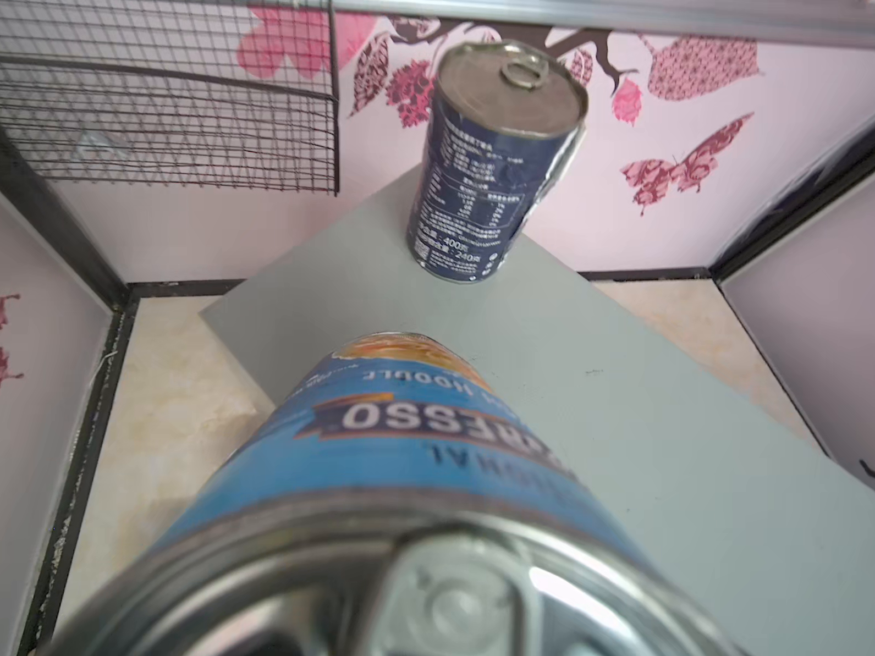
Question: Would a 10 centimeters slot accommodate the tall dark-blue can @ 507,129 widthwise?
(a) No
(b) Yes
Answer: (b)

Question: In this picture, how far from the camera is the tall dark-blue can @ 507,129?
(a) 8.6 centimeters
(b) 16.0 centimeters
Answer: (b)

